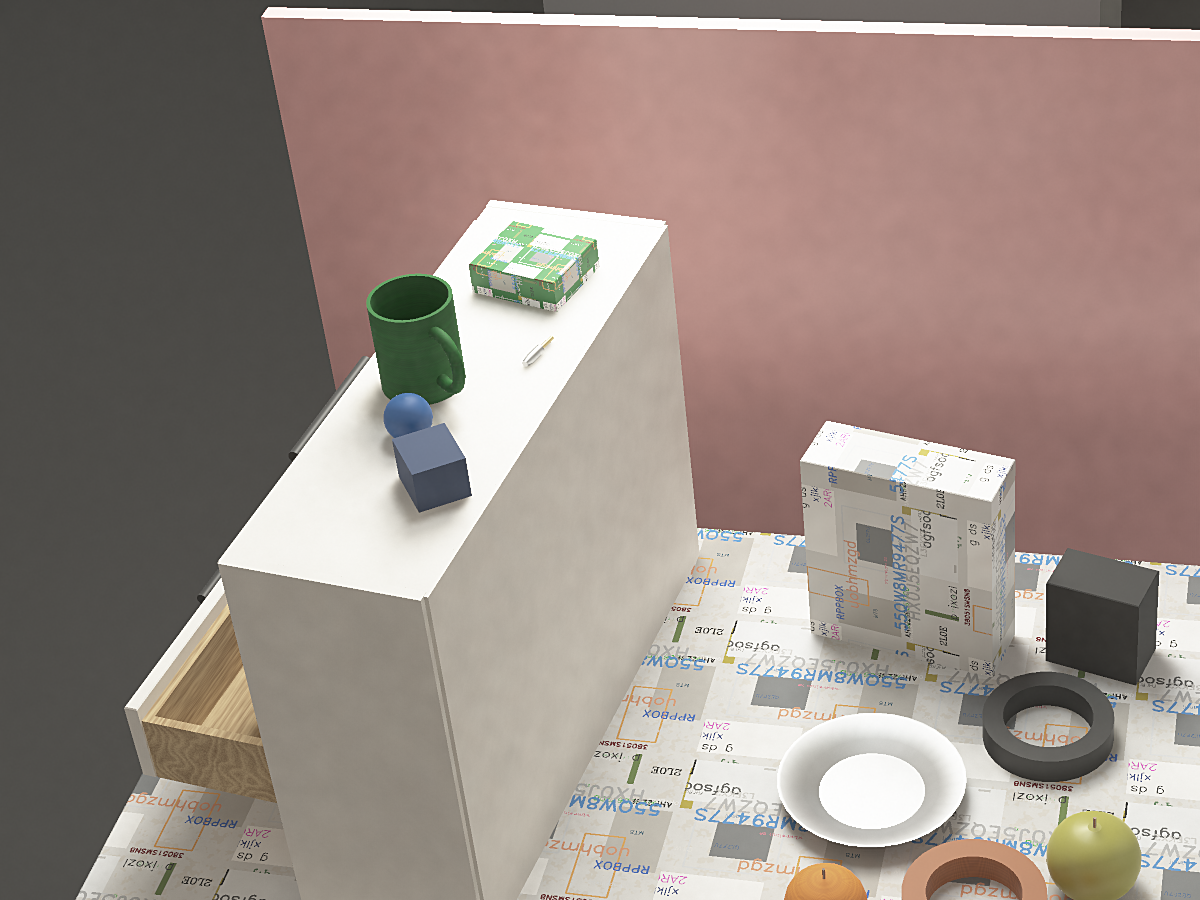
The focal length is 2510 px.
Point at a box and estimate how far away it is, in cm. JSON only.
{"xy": [1101, 616], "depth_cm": 215.3}
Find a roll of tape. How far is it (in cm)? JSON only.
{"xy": [1041, 757], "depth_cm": 209.0}
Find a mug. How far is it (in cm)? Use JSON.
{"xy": [416, 337], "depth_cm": 194.4}
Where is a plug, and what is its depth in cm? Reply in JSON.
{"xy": [536, 352], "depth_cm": 201.3}
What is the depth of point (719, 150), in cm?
236.4
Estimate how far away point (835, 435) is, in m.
2.18
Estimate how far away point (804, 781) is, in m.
2.11
